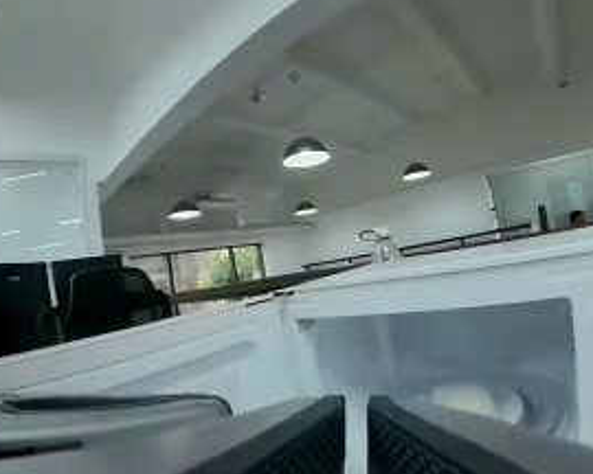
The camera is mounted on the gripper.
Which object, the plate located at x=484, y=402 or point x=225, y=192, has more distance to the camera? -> point x=225, y=192
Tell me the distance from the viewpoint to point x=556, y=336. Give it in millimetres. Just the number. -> 379
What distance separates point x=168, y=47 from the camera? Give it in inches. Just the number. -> 84.9
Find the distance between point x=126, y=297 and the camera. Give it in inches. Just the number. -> 47.2
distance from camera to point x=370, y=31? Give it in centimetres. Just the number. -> 316.5
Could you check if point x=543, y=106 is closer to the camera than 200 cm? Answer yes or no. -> no
